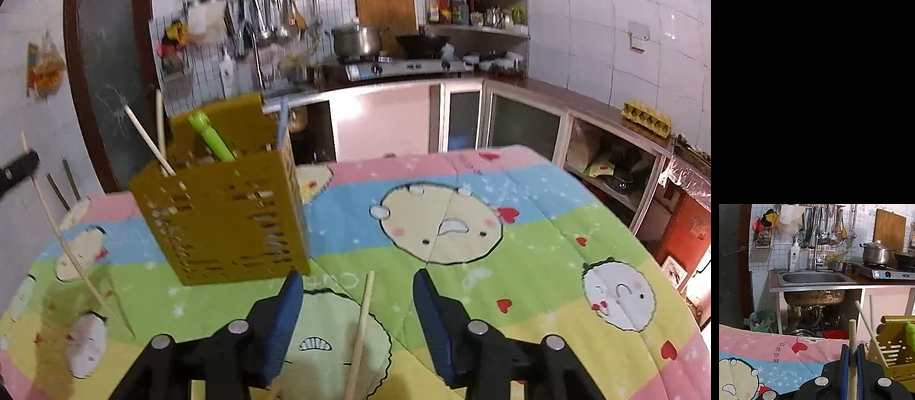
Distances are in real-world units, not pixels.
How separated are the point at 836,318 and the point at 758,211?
1.20 metres

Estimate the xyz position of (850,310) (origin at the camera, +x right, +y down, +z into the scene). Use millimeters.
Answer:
(265, 64, 1305)

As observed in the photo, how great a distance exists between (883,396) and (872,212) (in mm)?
1808

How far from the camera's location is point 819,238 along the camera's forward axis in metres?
1.36

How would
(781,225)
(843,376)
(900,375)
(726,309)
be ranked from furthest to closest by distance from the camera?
(726,309), (781,225), (900,375), (843,376)

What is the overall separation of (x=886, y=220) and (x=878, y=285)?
3.072 feet

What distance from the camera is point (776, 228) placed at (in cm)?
133.1

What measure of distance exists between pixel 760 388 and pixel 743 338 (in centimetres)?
19.0

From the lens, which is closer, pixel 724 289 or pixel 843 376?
pixel 843 376

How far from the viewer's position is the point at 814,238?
4.451 feet

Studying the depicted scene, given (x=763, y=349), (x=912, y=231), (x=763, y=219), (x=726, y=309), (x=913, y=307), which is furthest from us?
(x=912, y=231)

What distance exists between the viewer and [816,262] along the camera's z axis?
4.843 feet

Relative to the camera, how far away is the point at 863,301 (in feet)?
3.74

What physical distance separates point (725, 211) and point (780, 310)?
1038 millimetres

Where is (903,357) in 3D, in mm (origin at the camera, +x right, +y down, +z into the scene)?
(156, 103, 267)

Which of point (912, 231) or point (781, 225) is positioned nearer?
point (781, 225)

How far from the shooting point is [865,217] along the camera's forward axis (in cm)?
149.4

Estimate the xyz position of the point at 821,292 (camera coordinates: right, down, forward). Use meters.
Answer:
(0.032, -0.063, 1.108)

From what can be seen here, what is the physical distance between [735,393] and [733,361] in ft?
0.33

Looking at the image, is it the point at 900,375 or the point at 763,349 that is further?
the point at 763,349

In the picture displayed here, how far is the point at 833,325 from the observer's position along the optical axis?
153.0 cm

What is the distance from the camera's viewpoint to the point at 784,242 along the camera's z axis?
1.40 metres

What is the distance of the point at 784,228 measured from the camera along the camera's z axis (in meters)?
1.24
